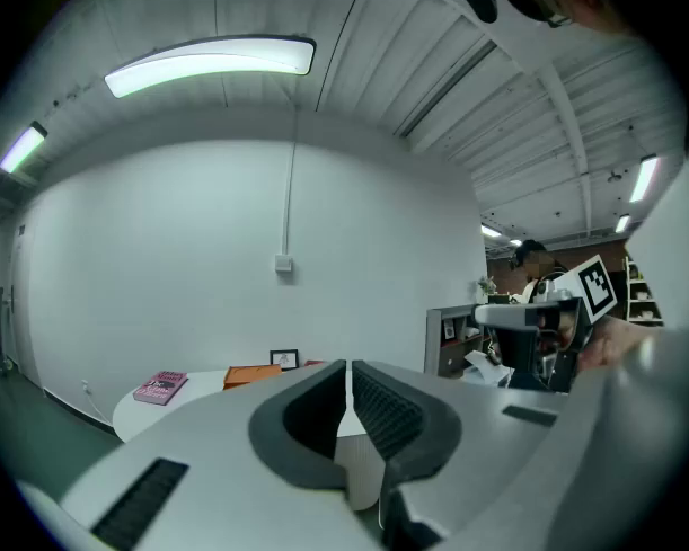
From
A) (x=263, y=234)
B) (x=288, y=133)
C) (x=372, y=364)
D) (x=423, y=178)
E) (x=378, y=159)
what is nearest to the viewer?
(x=372, y=364)

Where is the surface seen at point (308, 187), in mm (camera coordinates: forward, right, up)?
(988, -224, 553)

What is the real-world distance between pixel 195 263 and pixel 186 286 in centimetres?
13.9

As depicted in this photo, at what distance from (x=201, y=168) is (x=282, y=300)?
98.8cm

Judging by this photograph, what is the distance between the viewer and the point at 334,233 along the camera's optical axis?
101.9 cm

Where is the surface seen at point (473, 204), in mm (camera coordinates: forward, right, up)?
(1588, 1450, 810)

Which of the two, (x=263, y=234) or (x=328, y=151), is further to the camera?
(x=328, y=151)

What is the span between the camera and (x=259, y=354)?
0.823 metres

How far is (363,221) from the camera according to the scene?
3.586ft

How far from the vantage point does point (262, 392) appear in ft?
0.216

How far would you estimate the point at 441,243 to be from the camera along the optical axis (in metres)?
1.326

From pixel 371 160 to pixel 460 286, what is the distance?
1316 millimetres

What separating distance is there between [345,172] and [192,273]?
113.8cm

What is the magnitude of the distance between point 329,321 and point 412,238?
84.8cm

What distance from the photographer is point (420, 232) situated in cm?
125.2

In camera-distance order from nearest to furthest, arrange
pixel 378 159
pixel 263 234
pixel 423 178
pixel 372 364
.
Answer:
pixel 372 364 → pixel 263 234 → pixel 378 159 → pixel 423 178

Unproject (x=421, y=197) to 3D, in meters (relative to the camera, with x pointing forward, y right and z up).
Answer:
(1.297, 0.643, 0.657)

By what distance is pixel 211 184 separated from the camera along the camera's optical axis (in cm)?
79.4

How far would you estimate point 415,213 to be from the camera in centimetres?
125.5

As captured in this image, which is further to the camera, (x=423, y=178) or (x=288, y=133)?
(x=423, y=178)

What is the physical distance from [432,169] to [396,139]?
0.450 m

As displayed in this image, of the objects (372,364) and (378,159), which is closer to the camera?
(372,364)

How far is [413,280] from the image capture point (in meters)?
1.190
